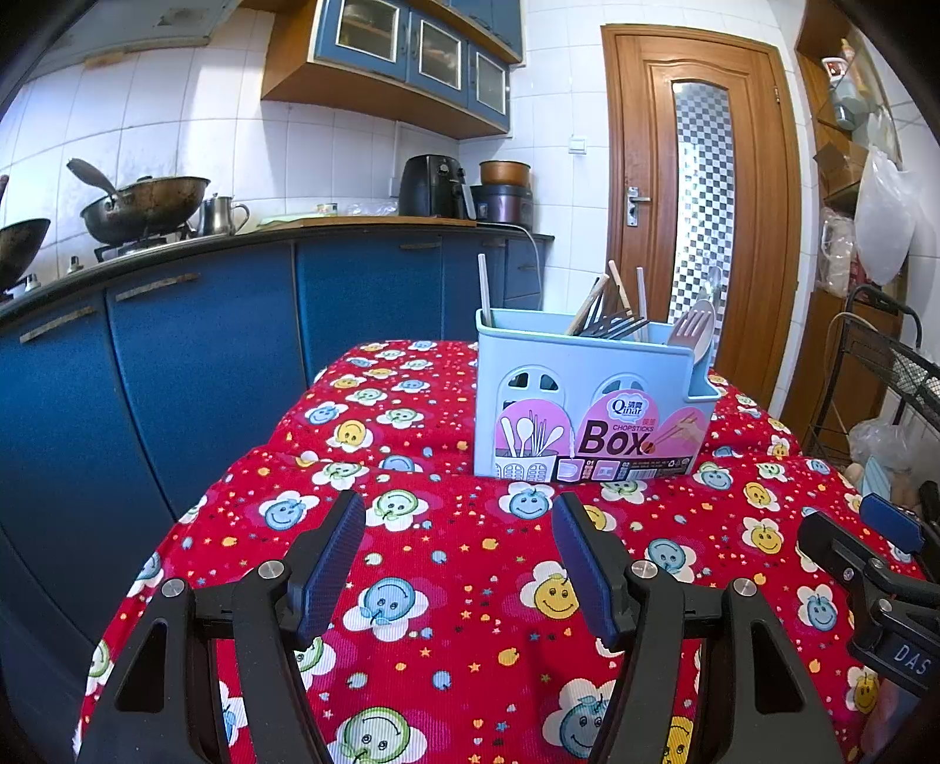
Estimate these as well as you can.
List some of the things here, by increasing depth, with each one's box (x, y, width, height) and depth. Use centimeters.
metal fork: [666, 310, 45, 41]; 19.3 cm
light blue chopsticks box: [474, 309, 246, 173]; 22.5 cm
metal spoon: [516, 418, 18, 39]; 23.4 cm
blue wall cabinet: [106, 243, 200, 274]; 52.0 cm
stainless steel pitcher: [197, 194, 53, 42]; 73.6 cm
blue wall cabinet: [297, 234, 145, 149]; 76.2 cm
black air fryer: [398, 155, 70, 64]; 112.0 cm
brown pot: [480, 160, 51, 28]; 133.1 cm

